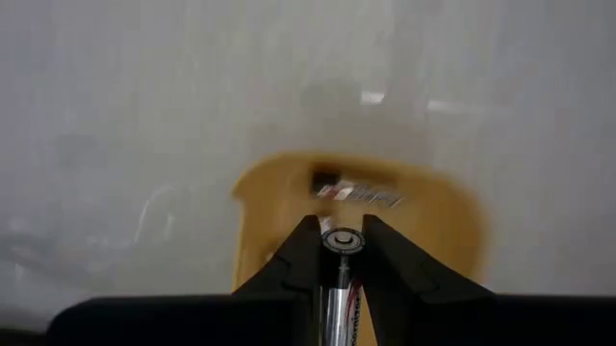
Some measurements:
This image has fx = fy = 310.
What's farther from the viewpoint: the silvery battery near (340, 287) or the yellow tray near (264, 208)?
yellow tray
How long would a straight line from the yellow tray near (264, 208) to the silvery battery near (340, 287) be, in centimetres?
11.0
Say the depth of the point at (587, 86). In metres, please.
0.171
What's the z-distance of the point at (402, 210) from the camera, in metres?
0.191
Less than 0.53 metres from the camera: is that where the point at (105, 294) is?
yes
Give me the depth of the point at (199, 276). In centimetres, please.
20.6
